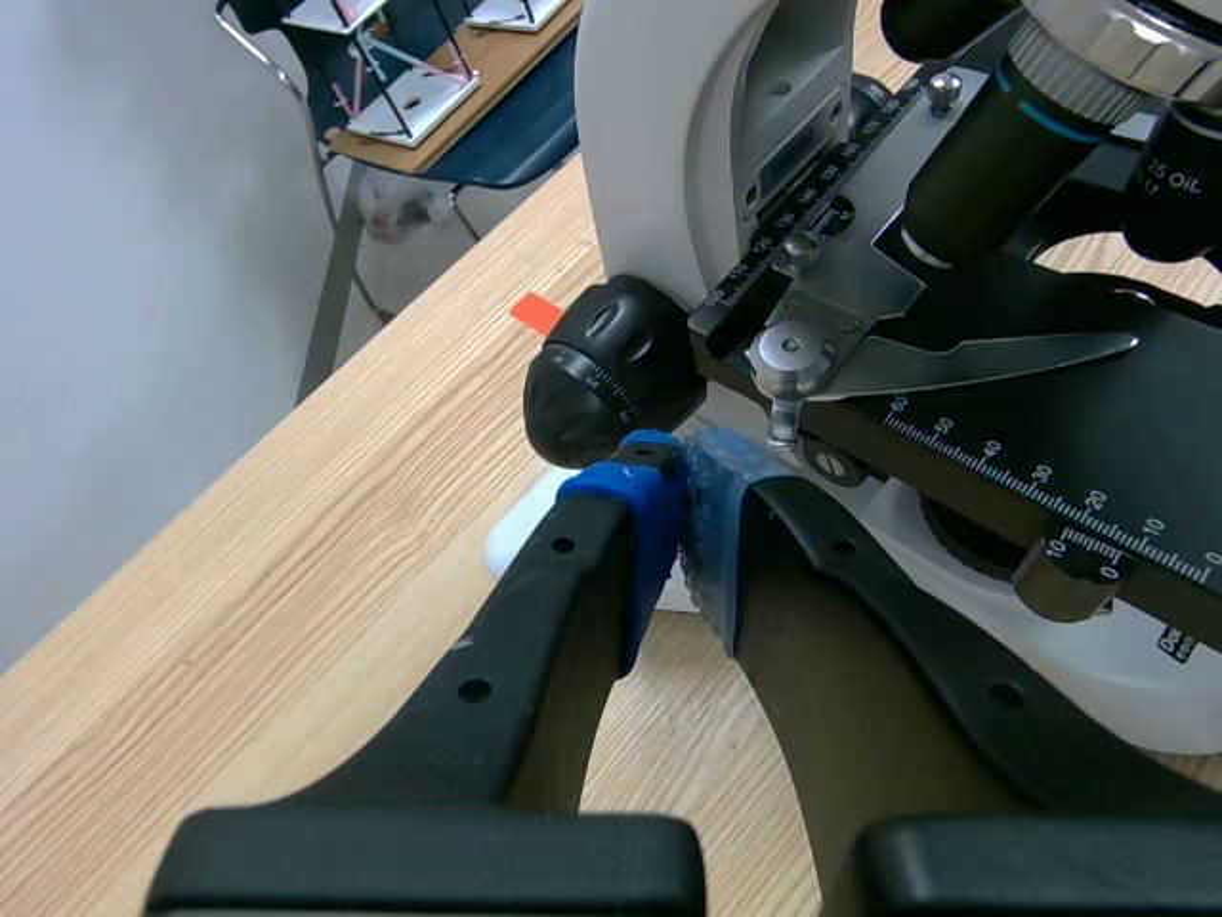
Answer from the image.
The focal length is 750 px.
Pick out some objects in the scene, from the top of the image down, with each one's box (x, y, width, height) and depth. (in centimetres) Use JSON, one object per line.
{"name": "brown wooden board", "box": [328, 0, 256, 174], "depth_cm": 111.8}
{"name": "white microscope", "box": [489, 0, 733, 753], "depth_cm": 17.1}
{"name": "dark blue chair", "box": [216, 0, 363, 241], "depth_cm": 102.3}
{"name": "orange paper piece", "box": [512, 292, 51, 44], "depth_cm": 44.8}

